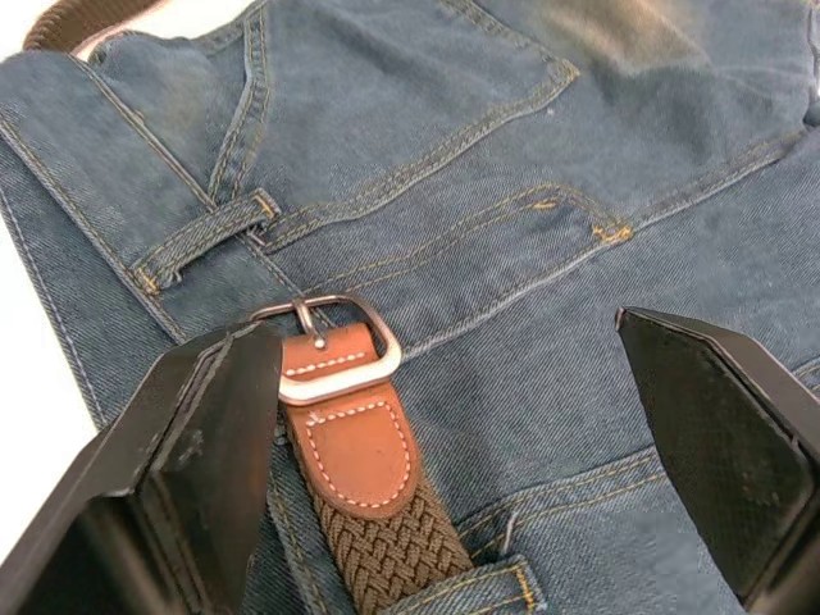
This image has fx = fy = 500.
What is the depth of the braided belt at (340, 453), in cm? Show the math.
True size ≈ 3.1 cm
Opposite edges: (302, 466), (410, 430)
Apparent size = √((410 − 302)² + (466 − 430)²) = 114 px
Distance from the camera = focal length × true size ÷ apparent size = 500 × 3.1 ÷ 114 = 13.6 cm
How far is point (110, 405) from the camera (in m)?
0.144
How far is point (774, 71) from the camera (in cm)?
27.1
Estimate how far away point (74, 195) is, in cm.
17.9
